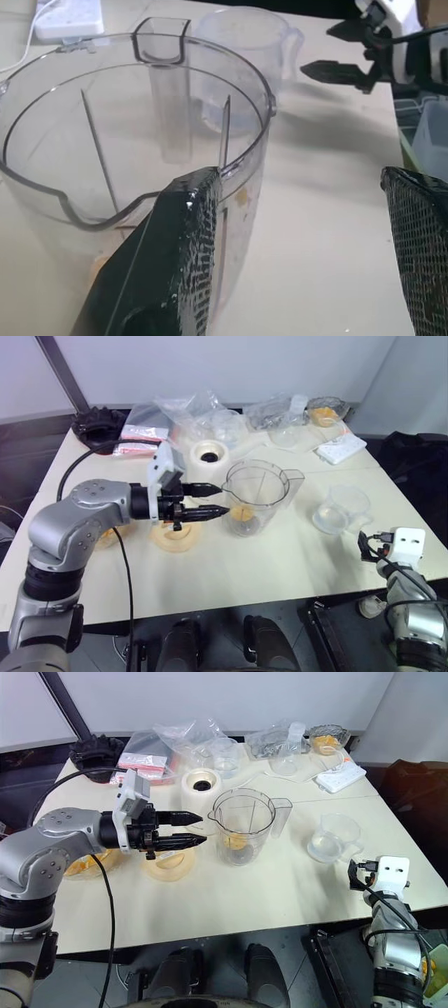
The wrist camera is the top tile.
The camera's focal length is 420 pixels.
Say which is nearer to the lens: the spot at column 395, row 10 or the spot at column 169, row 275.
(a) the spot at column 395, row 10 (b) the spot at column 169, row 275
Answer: b
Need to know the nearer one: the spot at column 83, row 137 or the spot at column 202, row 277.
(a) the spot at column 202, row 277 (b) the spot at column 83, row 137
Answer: a
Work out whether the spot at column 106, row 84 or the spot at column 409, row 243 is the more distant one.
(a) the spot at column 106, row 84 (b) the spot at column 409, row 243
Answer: a
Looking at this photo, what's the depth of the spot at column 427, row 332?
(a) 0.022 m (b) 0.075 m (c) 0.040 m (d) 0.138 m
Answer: b
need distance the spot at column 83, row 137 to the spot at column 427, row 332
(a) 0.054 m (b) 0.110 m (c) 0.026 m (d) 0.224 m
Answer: d
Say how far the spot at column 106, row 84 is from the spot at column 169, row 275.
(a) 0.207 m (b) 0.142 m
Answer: a
